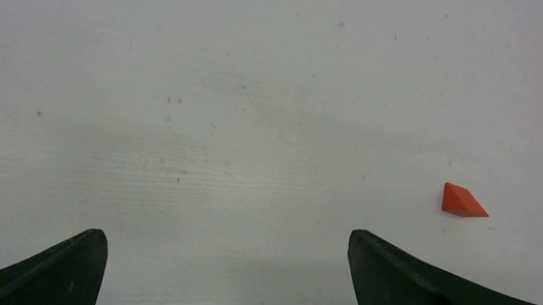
Operator: Which way must you shift to be aligned with the small red block: left or right?
Robot: right
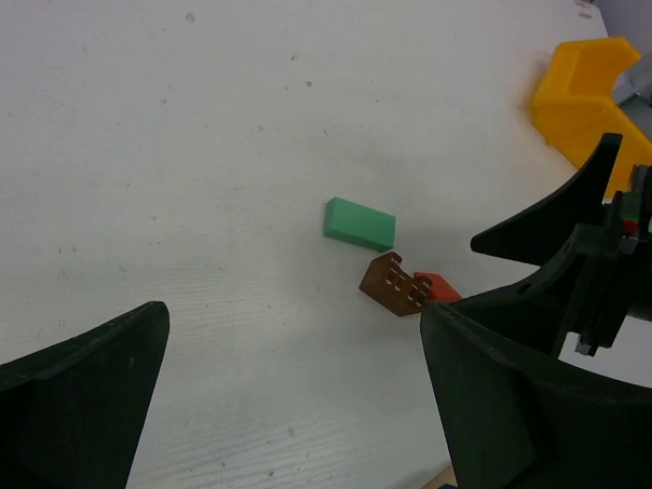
Operator: Which way must you shift to be aligned with the brown notched block at <398, 291>: left or right?
Robot: right
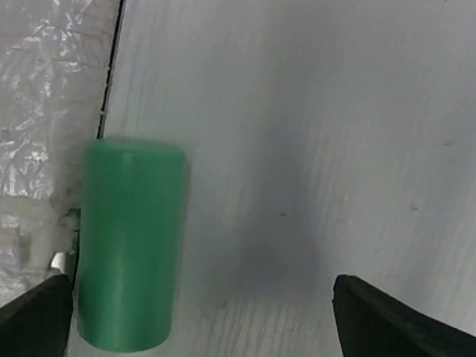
Operator: Which way must you shift to be aligned with the green cylinder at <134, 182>: left or right?
Robot: left
